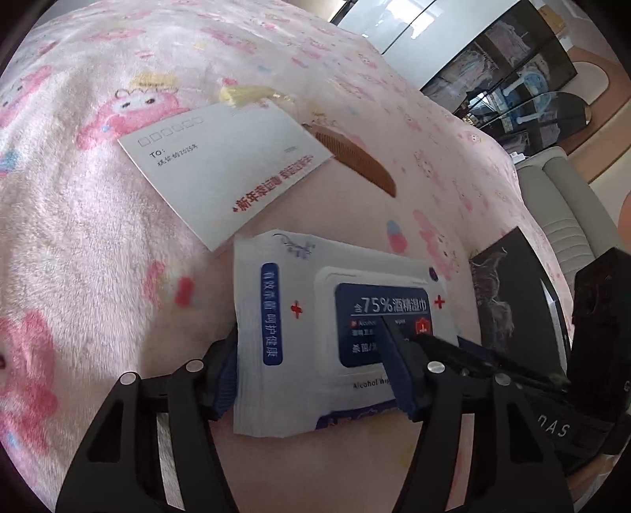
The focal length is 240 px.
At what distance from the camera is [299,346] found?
9.9 centimetres

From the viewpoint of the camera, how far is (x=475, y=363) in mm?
94

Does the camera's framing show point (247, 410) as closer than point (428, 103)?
Yes

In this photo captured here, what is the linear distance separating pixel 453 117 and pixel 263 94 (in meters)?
1.138

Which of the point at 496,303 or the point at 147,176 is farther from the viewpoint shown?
the point at 496,303

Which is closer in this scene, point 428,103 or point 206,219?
point 206,219

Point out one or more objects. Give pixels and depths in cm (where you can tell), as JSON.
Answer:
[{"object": "envelope", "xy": [221, 170], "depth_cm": 12.4}, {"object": "pink blanket", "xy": [99, 257]}]

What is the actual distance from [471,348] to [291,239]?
0.150m

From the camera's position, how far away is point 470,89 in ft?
4.058

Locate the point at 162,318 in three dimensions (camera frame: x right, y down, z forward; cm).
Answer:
(-6.2, 2.5, 8.3)

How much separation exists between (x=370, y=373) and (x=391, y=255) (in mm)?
78

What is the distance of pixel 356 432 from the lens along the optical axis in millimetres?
105

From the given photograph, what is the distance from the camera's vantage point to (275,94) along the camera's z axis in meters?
0.194

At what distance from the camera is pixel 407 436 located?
0.386 ft

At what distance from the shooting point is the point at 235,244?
0.108 meters

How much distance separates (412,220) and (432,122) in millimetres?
711

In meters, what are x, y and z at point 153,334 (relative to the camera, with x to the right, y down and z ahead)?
(-0.064, 0.031, 0.078)

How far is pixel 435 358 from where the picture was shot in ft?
0.370
